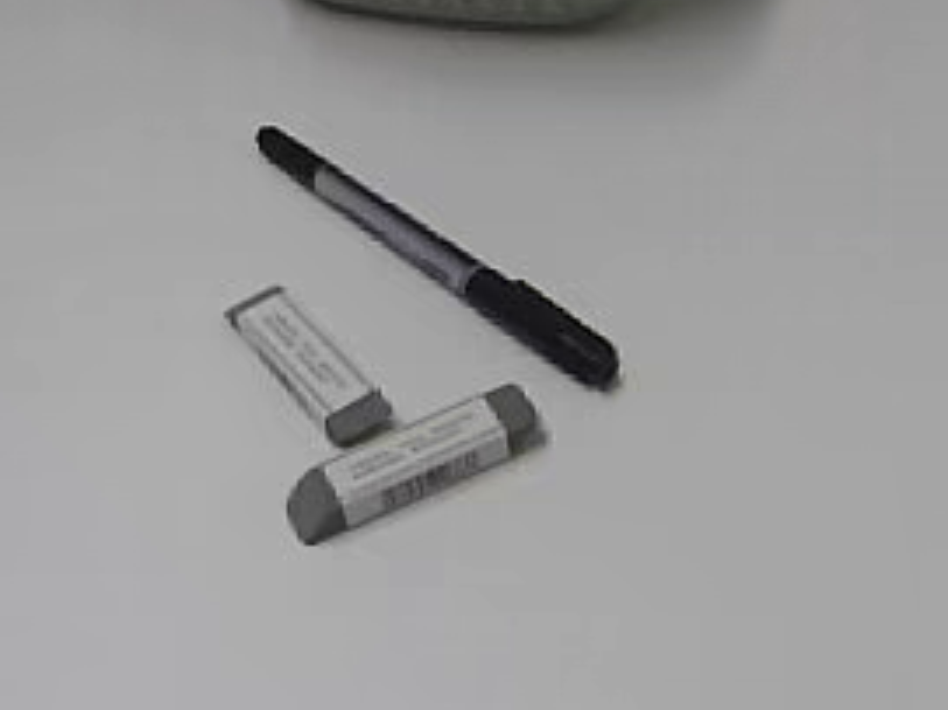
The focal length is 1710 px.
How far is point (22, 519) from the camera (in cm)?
42.2
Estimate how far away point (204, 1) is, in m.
0.543
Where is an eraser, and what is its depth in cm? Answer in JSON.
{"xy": [439, 452], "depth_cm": 41.9}
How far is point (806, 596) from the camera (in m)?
0.404
